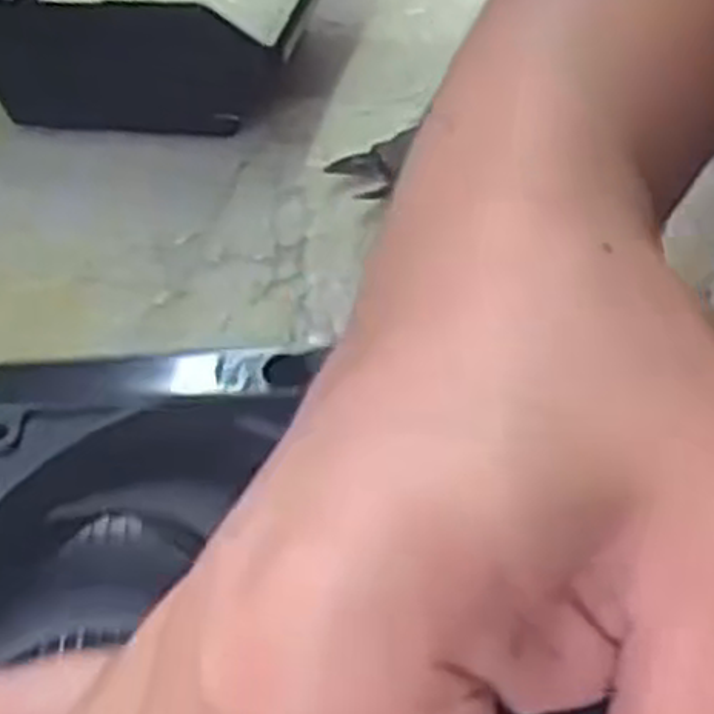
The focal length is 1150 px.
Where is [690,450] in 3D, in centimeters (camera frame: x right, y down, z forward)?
(3.8, 1.1, 13.1)

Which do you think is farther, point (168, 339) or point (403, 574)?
point (168, 339)

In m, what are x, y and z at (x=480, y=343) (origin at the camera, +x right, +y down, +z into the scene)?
(0.015, -0.002, 0.140)

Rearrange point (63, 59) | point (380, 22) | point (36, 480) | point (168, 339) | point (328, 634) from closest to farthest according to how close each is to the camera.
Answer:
point (328, 634) → point (36, 480) → point (168, 339) → point (63, 59) → point (380, 22)

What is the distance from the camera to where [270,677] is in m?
0.11

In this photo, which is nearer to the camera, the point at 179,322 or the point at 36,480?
the point at 36,480

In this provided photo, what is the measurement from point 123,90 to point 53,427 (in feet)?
0.78

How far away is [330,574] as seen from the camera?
11.6 cm

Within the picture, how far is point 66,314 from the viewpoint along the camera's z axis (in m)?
0.38

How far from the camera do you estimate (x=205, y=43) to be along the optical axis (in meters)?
0.40

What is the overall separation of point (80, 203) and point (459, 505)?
1.051 feet

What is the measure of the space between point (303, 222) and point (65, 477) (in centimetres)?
20.1

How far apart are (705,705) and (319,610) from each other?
0.147 feet

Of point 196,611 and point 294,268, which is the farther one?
point 294,268

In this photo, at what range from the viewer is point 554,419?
13.0 cm

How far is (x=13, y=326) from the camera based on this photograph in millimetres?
380

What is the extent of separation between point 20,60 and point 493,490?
1.159 feet

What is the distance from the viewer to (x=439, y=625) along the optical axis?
0.11 metres

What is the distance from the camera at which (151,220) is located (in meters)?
0.40

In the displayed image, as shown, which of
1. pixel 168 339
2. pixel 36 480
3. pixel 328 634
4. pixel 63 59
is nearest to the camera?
pixel 328 634

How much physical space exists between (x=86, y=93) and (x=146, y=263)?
0.08 metres

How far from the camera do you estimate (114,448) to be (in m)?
0.22

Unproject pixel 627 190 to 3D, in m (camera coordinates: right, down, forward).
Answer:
(0.039, -0.024, 0.165)
